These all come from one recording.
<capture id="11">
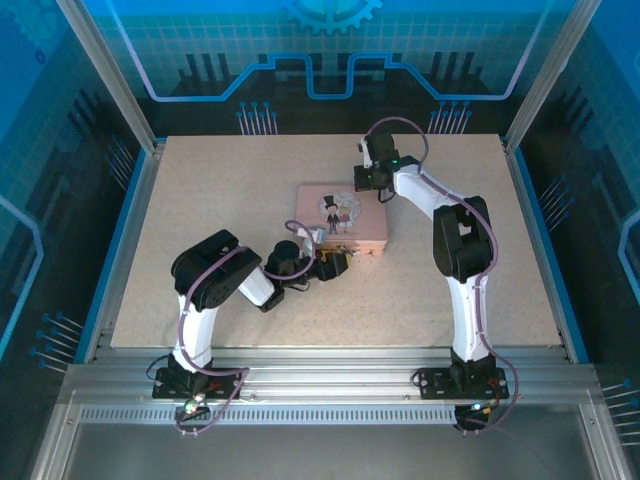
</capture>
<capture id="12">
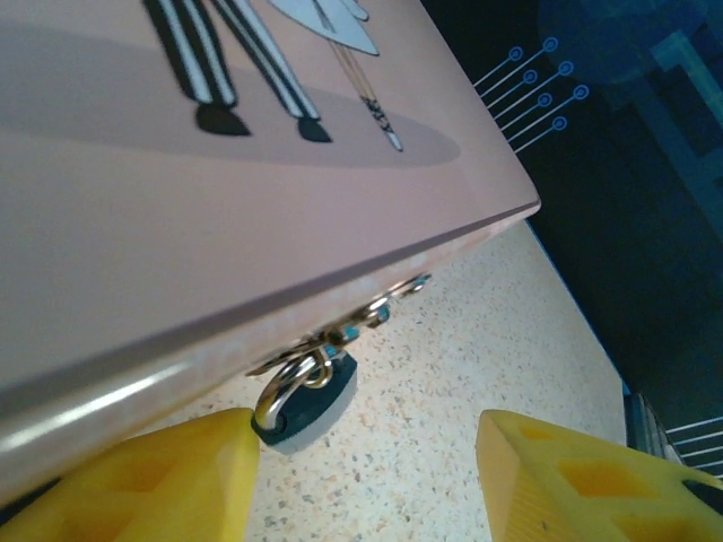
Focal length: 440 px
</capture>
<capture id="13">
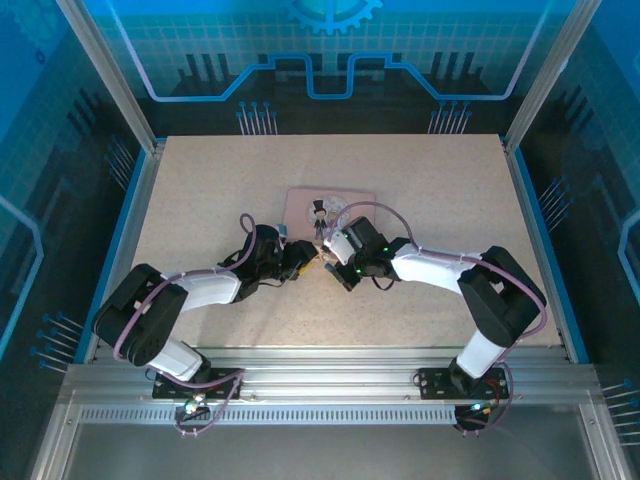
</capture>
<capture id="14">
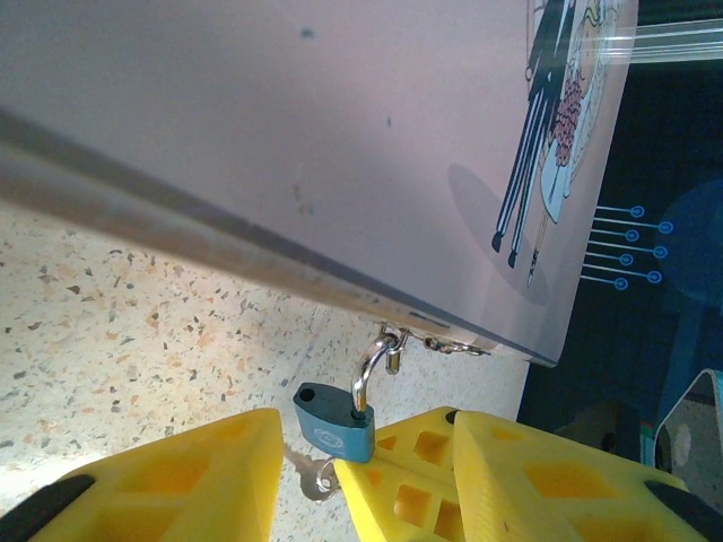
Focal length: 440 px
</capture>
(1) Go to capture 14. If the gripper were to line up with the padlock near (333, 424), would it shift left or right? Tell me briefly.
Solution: Going by the photo, left.
